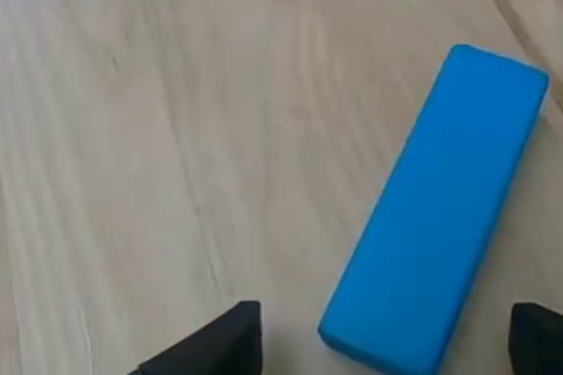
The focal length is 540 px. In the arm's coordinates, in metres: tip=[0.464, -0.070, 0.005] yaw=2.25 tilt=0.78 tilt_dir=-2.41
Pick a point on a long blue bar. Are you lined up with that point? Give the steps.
Long blue bar: pixel (435, 213)
Where the gripper would land if lowered vertically: (390, 335)
Offset right in the image ≈ 0.009 m
Offset up in the image ≈ 0.022 m
Image right, in the arm's axes = (cos(yaw), sin(yaw)) = (cos(2.25), sin(2.25)) = (-0.628, 0.778)
Image up, in the arm's axes = (-sin(yaw), cos(yaw)) = (-0.778, -0.628)
Move = offset right × image right + offset up × image up = 0.009 × (-0.628, 0.778) + 0.022 × (-0.778, -0.628) = (-0.023, -0.007) m
Target = tip + move = (0.464, -0.070) + (-0.023, -0.007) = (0.441, -0.077) m
Length of the move = √((-0.023)² + (-0.007)²) = 0.024 m
Lined up (within 0.02 m)? 0.024 ≥ 0.02, so no
